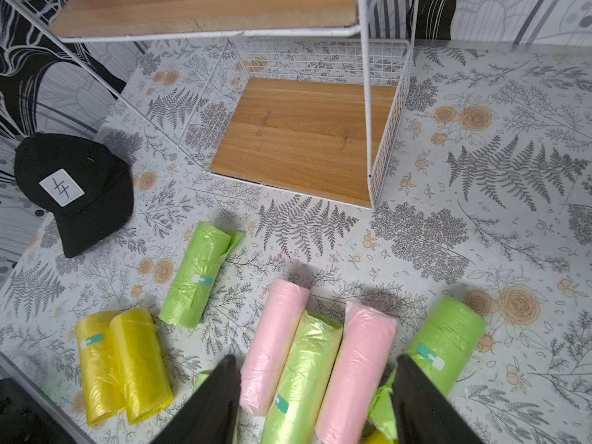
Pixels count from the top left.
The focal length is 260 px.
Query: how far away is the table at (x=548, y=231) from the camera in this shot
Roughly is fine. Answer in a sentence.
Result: The table at (x=548, y=231) sits about 279 mm away.
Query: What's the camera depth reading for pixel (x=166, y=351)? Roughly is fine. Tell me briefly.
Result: Close to 398 mm.
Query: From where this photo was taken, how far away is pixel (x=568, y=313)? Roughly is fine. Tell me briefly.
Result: Maybe 252 mm.
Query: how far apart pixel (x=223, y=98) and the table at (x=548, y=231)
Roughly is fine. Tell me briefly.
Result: About 555 mm apart.
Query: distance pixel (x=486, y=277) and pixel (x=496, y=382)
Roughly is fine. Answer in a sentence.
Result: That's roughly 103 mm.
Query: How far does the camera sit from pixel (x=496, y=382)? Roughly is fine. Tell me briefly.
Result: 257 mm.
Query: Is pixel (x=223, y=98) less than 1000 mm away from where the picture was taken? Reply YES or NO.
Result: YES.
